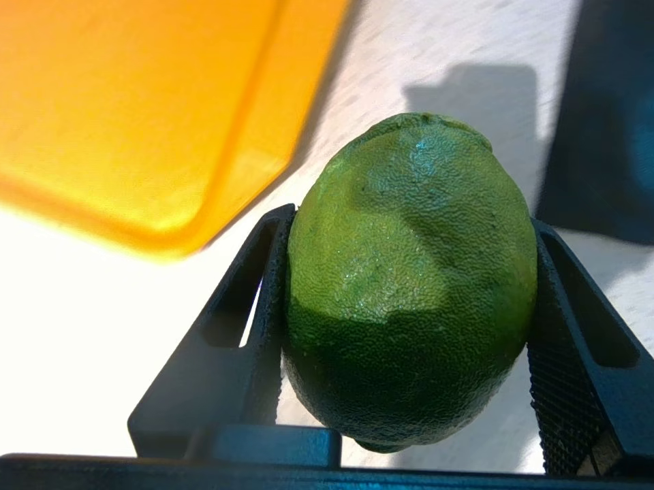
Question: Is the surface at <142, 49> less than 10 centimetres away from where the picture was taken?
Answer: no

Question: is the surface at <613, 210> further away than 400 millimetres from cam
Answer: no

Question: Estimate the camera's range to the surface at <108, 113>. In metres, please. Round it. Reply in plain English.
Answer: From where the picture was taken, the surface at <108, 113> is about 0.22 metres away.

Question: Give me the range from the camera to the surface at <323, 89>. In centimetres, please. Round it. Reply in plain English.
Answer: The estimated depth of the surface at <323, 89> from the camera is 21 centimetres.

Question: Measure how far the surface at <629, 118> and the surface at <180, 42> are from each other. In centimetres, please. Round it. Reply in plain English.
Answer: The estimated distance from the surface at <180, 42> to the surface at <629, 118> is 22 centimetres.

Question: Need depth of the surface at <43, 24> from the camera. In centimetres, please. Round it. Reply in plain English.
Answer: The z-distance from the camera to the surface at <43, 24> is 22 centimetres.

